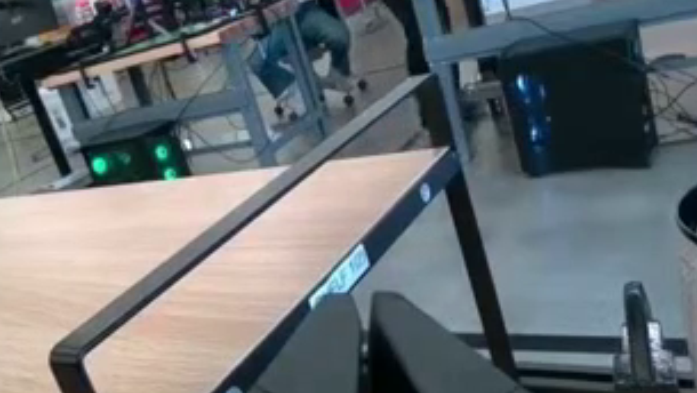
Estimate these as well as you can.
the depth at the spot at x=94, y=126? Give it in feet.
12.2 feet
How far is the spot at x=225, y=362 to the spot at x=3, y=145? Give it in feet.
15.8 feet
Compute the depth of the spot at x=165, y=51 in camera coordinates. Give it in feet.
10.4 feet
